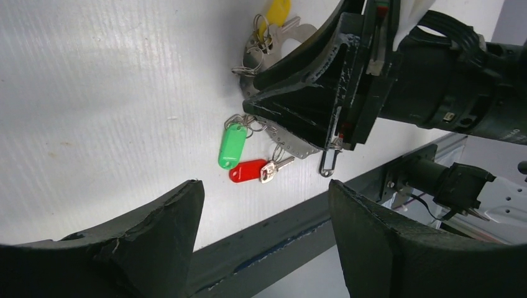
**Question:** Looking at this picture, how long is the green tag at column 235, row 136? Reply in plain English.
**Answer:** Estimated 49 millimetres.

